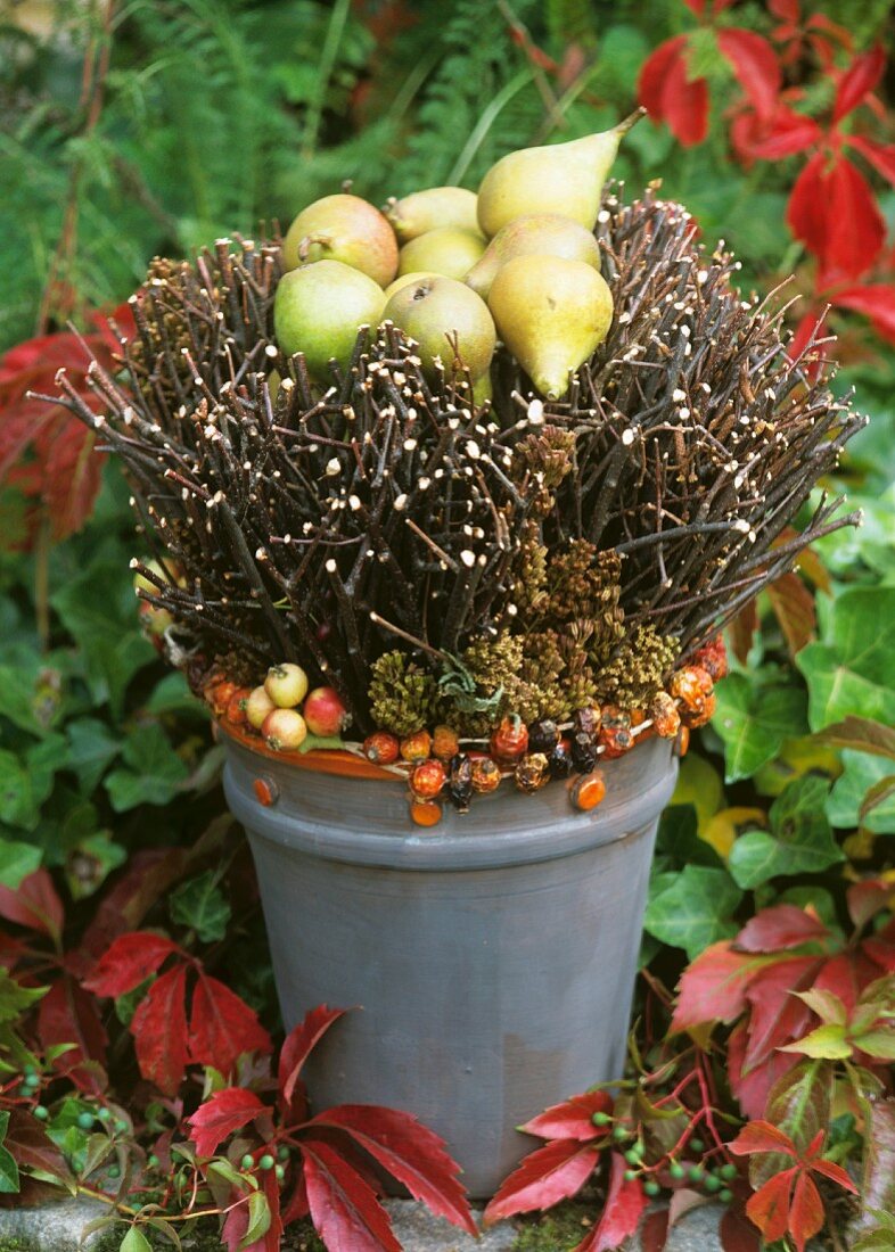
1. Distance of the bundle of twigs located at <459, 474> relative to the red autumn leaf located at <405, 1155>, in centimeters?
31.2 cm
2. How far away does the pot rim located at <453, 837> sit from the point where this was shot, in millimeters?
809 mm
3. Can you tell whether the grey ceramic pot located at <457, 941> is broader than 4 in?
yes
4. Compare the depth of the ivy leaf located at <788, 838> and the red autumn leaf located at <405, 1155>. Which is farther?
the ivy leaf
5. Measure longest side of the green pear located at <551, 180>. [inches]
3.5 in
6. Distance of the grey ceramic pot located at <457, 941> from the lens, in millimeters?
832 mm
